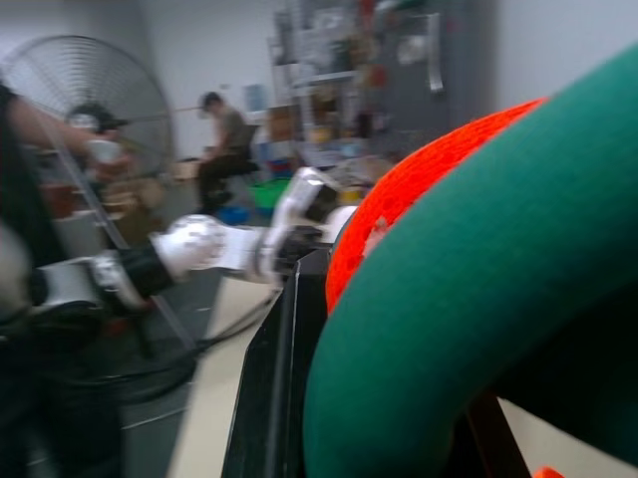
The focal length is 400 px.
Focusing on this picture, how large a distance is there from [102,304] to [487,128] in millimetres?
417

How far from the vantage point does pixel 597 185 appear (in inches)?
1.53

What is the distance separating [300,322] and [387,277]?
21 mm

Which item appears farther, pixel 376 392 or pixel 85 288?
pixel 85 288

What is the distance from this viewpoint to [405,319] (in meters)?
0.047

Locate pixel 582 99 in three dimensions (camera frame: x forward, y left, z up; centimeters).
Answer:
(4.0, -2.8, 1.4)

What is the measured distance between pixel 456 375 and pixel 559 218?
0.022m

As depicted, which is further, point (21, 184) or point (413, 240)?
point (21, 184)

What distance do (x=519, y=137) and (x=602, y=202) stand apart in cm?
1.1

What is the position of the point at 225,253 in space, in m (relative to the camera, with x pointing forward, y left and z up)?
(0.436, 0.097, -0.016)

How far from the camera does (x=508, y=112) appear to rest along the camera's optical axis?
0.198ft

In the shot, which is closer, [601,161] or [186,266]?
[601,161]

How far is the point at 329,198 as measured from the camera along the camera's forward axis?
0.401 metres

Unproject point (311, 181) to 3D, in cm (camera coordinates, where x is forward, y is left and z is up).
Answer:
(40.0, 0.2, 5.8)

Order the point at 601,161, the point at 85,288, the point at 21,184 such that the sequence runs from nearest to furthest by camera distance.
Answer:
the point at 601,161, the point at 85,288, the point at 21,184

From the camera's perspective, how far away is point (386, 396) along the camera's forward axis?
1.94 inches

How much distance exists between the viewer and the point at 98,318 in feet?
1.269

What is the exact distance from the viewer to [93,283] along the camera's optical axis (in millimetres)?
393

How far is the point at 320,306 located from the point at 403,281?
2.3 cm

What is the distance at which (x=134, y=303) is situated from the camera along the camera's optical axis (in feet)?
1.350

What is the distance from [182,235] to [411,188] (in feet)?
1.312

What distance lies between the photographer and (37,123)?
91.4 cm

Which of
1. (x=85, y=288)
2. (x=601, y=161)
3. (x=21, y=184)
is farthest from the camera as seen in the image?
(x=21, y=184)
